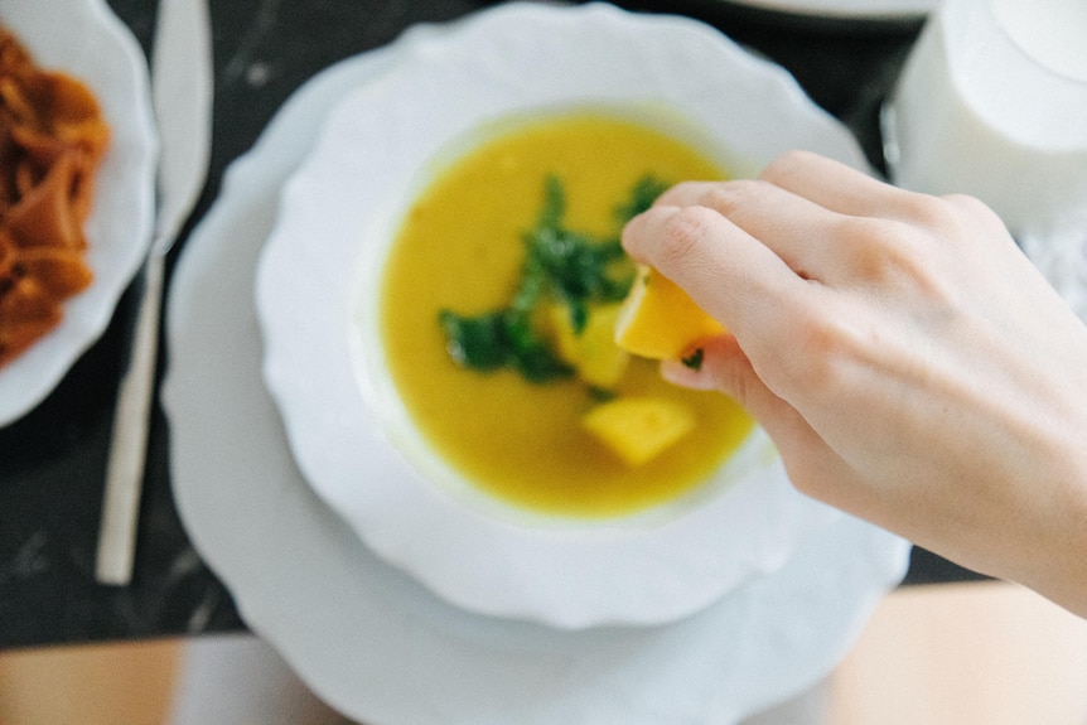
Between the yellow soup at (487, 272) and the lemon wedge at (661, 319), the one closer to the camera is the lemon wedge.
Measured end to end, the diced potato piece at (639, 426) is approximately 3.5 cm.
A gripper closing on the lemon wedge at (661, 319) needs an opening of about 2.6 cm.
